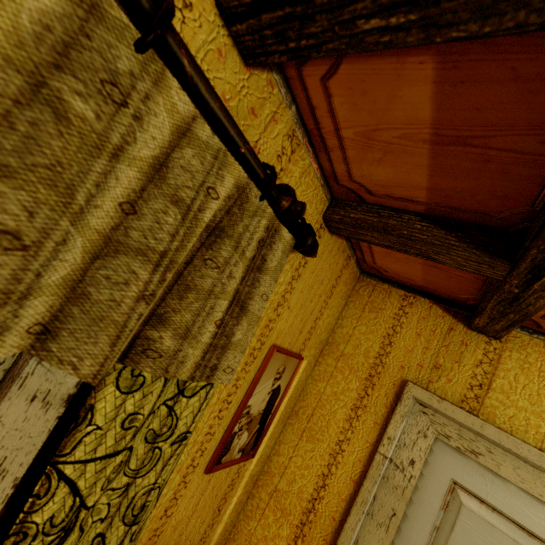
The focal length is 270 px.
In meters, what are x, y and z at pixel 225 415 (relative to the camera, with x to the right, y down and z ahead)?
(-0.21, 0.63, 1.20)

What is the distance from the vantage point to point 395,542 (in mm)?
1435

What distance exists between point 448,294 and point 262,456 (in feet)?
5.02

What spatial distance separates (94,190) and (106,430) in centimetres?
52

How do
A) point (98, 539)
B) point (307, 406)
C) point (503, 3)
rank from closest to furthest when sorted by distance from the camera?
1. point (503, 3)
2. point (98, 539)
3. point (307, 406)

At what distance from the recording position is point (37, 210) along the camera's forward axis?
0.34 m

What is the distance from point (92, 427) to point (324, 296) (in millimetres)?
1269

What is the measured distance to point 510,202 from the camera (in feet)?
2.66

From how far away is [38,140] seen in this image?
32 cm

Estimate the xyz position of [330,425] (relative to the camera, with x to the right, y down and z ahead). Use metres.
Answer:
(0.37, 0.97, 1.73)

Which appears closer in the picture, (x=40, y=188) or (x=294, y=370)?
(x=40, y=188)

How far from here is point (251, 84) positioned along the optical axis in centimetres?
73

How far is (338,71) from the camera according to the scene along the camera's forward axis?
713mm

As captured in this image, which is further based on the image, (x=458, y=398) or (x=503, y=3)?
(x=458, y=398)

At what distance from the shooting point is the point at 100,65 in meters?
0.35

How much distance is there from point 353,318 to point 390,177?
117 cm

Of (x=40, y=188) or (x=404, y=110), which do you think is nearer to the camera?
(x=40, y=188)

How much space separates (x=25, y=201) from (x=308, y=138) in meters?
0.90

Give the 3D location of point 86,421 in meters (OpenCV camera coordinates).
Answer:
(-0.40, 0.32, 0.58)

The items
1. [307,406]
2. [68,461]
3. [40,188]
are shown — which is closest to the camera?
[40,188]

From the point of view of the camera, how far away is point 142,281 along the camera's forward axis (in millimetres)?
459

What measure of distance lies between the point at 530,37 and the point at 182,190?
669 millimetres

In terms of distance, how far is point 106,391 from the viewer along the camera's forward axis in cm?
59
